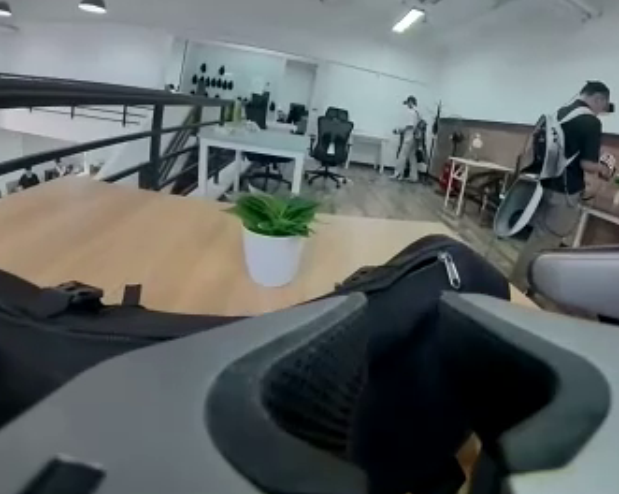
By my estimate, the spot at (552, 25) is 1.80 m from the camera.
Relative to the camera, the spot at (268, 135) is deeper than the spot at (567, 373) by 2.39 m.
Relative to the camera, the spot at (324, 146) sits at a depth of 3.78 m.
